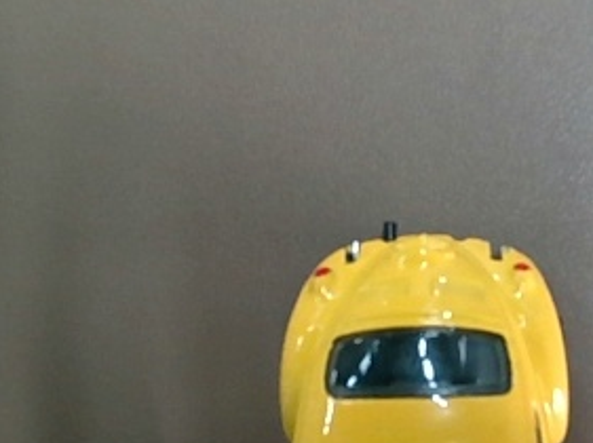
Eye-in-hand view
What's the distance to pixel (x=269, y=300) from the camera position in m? Estimated at 0.151 metres.
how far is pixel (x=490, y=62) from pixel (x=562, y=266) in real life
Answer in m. Best guess: 0.039 metres.
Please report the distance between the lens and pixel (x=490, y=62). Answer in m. Looks like 0.146 metres.
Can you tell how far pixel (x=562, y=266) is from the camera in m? Around 0.139 metres.
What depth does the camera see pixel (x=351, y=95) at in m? 0.152 metres, roughly.
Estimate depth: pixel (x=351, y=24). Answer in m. Looks like 0.153 metres.
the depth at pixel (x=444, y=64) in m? The camera is 0.148 metres from pixel (x=444, y=64).
